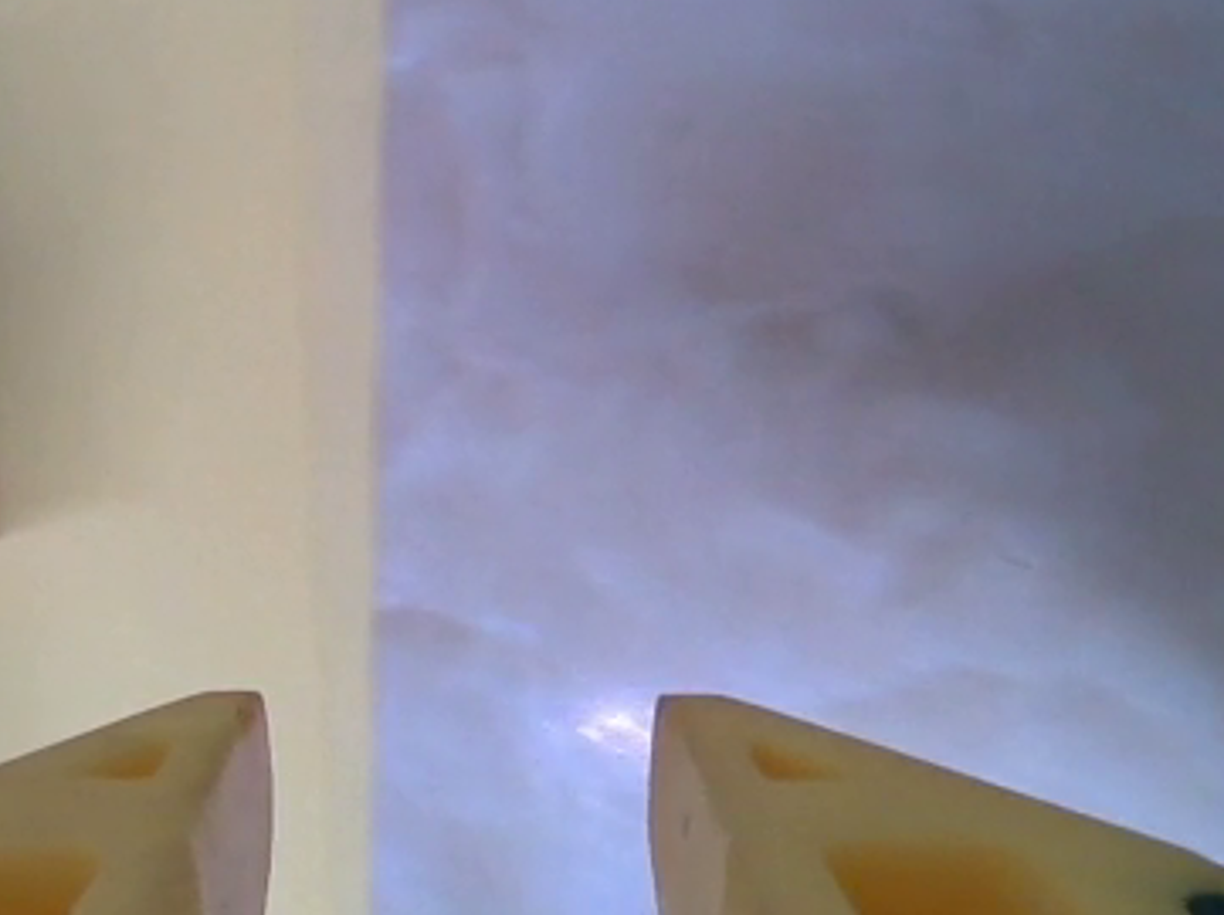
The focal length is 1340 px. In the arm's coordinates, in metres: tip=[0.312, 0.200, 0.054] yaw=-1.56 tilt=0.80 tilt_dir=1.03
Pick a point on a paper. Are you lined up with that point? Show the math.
Paper: pixel (133, 181)
Going straight down, the gripper lands at: (766, 608)
Offset right in the picture ≈ -0.095 m
Offset up in the picture ≈ 0.040 m
Picture right, in the arm's axes = (cos(yaw), sin(yaw)) = (cos(-1.56), sin(-1.56)) = (0.011, -1.000)
Picture up, in the arm's axes = (-sin(yaw), cos(yaw)) = (1.000, 0.011)
Move = offset right × picture right + offset up × picture up = -0.095 × (0.011, -1.000) + 0.040 × (1.000, 0.011) = (0.039, 0.095) m
Goal = tip + move = (0.312, 0.200) + (0.039, 0.095) = (0.351, 0.295) m
Length of the move = √(0.039² + 0.095²) = 0.103 m
Lined up (within 0.02 m)? 0.103 ≥ 0.02, so no
